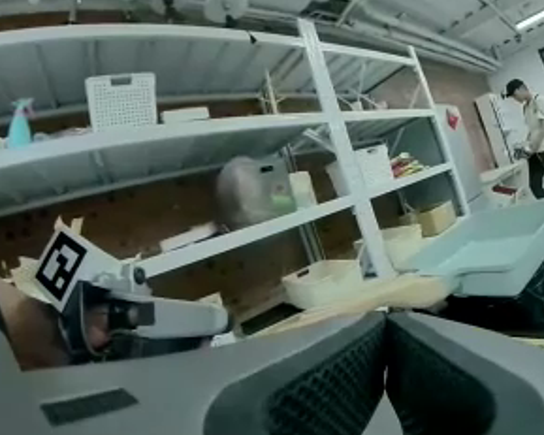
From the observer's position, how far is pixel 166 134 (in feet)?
3.286

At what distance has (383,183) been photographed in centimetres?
143.4

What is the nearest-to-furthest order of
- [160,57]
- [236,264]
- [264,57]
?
1. [160,57]
2. [264,57]
3. [236,264]

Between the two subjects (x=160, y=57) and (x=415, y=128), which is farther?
(x=415, y=128)

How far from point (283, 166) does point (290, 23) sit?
55.92 inches

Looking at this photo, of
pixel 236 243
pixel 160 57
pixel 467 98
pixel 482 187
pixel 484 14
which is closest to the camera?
pixel 236 243

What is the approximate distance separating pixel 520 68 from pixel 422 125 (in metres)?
3.821

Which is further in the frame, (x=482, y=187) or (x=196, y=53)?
(x=482, y=187)

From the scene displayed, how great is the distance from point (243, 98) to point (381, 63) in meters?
0.930

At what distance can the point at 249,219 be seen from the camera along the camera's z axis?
3.826 feet

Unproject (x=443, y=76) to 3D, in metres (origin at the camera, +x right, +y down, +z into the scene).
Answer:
(2.268, -1.973, 3.119)

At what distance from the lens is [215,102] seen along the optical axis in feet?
5.709

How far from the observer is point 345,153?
130.9 cm

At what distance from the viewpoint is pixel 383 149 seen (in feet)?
4.773

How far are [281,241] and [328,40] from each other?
6.025ft

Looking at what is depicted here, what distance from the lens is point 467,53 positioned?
2.916 metres

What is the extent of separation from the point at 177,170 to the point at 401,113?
1.307 m

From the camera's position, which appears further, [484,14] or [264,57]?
[484,14]

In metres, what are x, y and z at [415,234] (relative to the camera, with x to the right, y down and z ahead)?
(0.720, 0.108, 1.351)

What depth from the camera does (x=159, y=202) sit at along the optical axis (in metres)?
1.591

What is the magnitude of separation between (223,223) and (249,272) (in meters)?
0.506

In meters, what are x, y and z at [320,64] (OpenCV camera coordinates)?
(0.206, -0.770, 1.320)

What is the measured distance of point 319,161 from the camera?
204.2 cm
